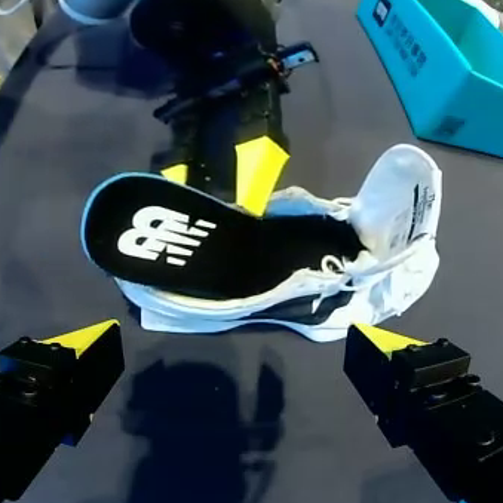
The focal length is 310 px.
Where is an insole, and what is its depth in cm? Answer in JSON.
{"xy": [160, 233], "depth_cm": 14.7}
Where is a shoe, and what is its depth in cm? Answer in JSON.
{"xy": [395, 215], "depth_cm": 17.2}
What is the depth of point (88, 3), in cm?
22.8
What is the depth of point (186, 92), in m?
0.22
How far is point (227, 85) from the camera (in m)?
0.19
